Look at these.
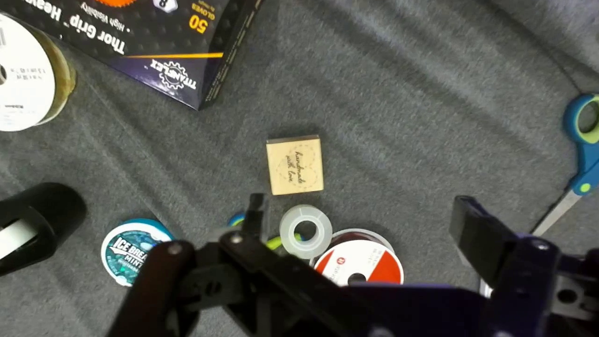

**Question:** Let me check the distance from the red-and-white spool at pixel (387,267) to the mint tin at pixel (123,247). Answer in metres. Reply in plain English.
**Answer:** About 0.271 metres, straight-line.

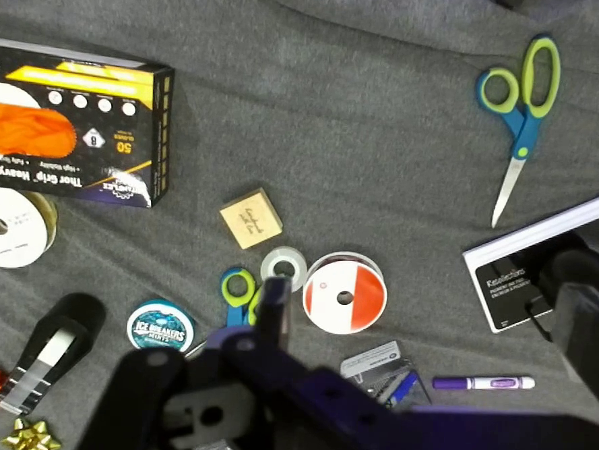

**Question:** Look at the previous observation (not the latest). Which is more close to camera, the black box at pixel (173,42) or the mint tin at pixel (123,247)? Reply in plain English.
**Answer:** Should be the black box.

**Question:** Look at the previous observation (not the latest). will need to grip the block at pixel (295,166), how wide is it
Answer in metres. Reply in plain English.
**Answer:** 0.051 metres or so.

